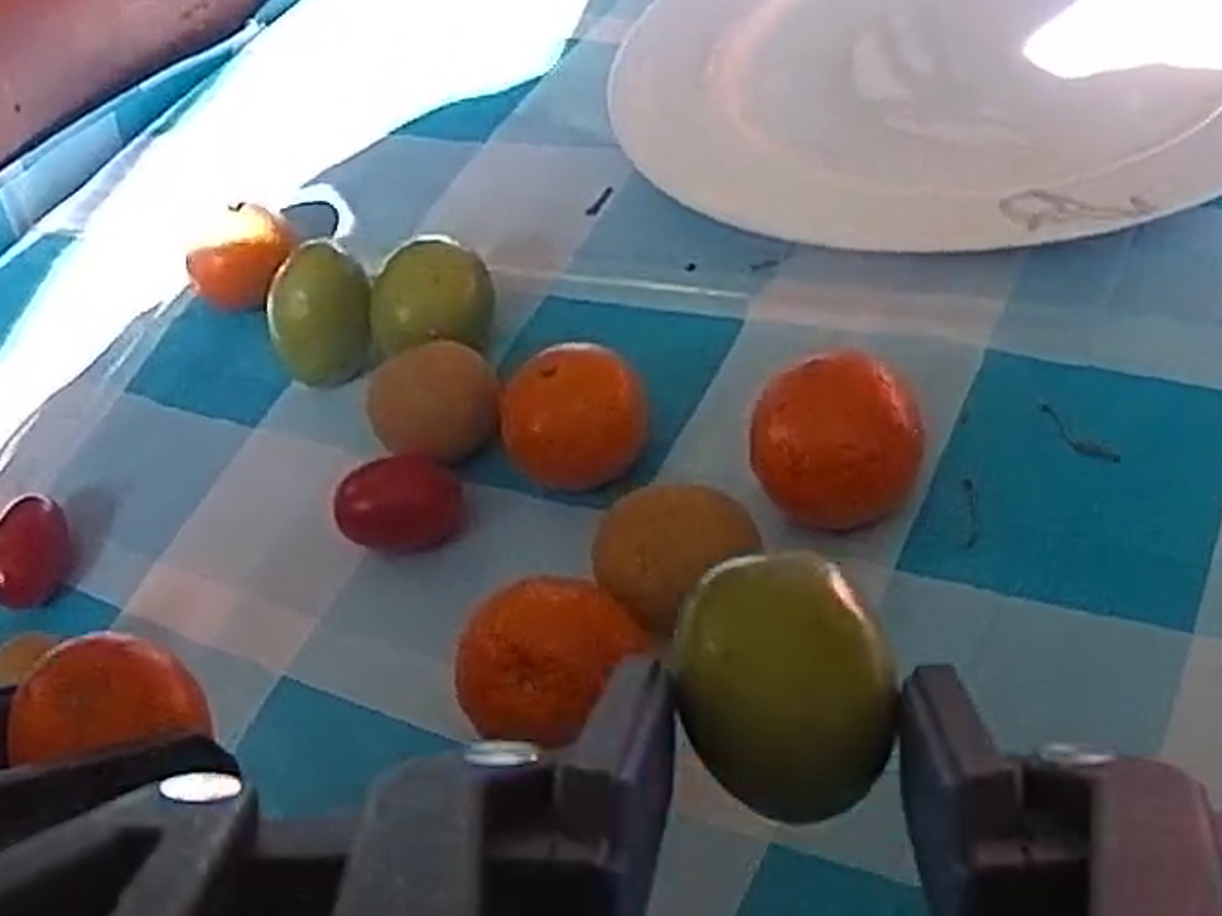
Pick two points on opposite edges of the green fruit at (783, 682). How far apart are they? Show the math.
Physical size ≈ 2.9 cm
Endpoints: (729, 560), (841, 813)
Size in pixels = √((841 − 729)² + (813 − 560)²) = 277 px
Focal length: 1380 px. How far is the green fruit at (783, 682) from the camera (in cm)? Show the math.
Depth = focal length × physical size ÷ size in pixels = 1380 × 2.9 ÷ 277 = 14.4 cm
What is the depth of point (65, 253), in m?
0.41
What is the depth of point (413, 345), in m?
0.31
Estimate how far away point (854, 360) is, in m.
0.26
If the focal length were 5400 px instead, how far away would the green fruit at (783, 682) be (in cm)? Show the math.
Depth = focal length × physical size ÷ size in pixels = 5400 × 2.9 ÷ 277 = 56.5 cm
